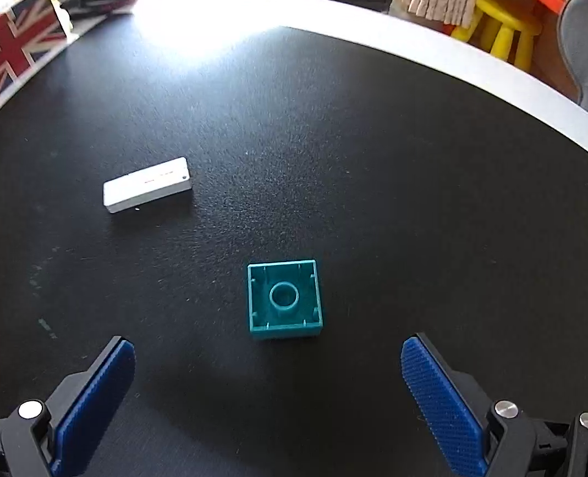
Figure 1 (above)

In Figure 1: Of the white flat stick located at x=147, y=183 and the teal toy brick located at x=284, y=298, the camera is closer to the teal toy brick.
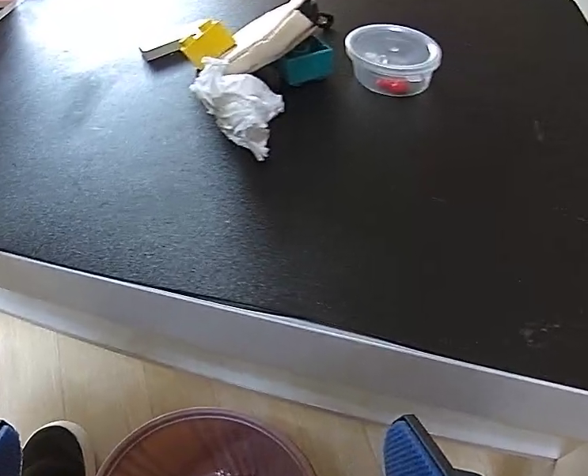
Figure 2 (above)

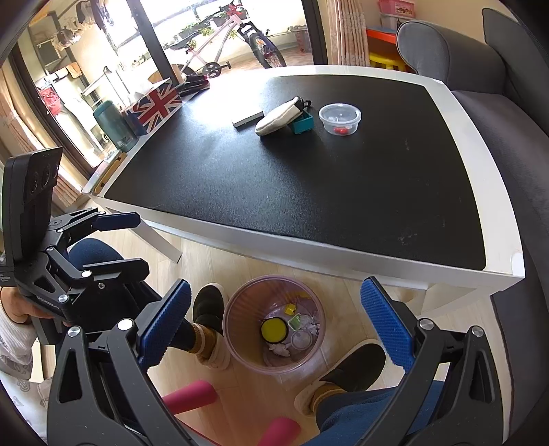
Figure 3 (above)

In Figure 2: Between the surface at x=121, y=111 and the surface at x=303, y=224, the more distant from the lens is the surface at x=121, y=111.
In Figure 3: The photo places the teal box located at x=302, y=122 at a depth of 27.0 cm.
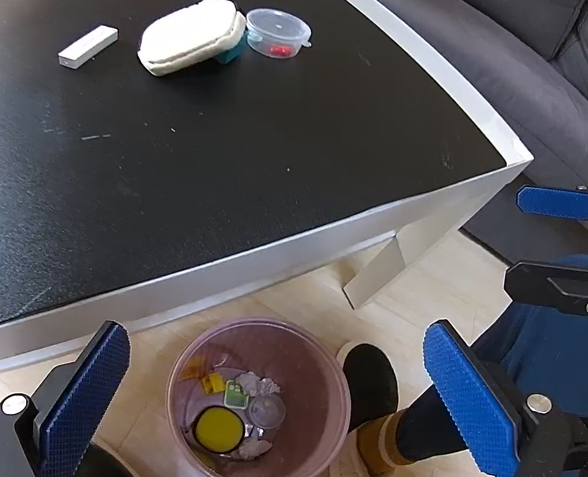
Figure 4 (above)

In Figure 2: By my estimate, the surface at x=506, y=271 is 21.0 cm from the camera.
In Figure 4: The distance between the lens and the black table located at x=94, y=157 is 19.0 cm.
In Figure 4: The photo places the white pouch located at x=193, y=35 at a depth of 22.8 cm.
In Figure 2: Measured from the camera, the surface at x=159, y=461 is 44.8 cm away.
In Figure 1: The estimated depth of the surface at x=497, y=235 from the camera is 19.0 cm.
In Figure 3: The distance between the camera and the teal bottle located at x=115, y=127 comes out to 38.6 cm.
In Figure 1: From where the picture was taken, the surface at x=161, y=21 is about 32.1 cm away.
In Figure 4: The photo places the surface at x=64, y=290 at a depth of 14.7 cm.
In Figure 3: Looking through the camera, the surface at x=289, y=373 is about 48.2 cm away.
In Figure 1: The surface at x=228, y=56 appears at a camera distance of 27.3 cm.
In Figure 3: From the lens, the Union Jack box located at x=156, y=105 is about 45.5 cm away.
